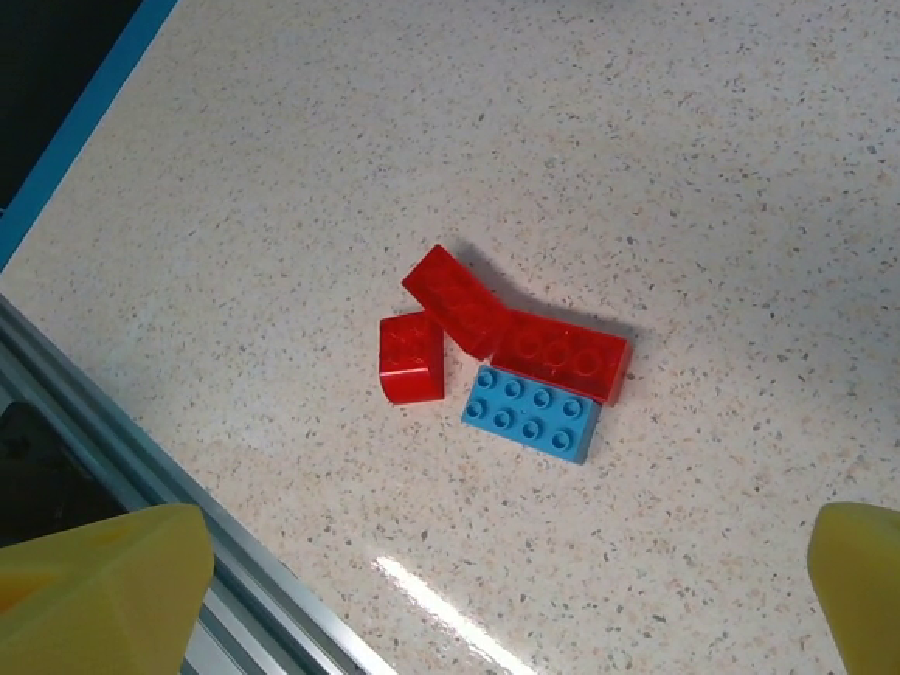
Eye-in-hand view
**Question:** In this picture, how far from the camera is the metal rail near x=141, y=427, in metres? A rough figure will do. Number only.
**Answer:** 0.43

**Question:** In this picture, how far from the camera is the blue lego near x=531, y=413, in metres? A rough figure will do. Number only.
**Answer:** 0.30

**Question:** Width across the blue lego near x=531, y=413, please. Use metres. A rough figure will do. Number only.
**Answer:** 0.03

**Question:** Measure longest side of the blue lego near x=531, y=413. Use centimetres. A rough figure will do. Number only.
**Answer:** 7

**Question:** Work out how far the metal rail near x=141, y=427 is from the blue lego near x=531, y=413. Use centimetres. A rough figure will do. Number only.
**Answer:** 30

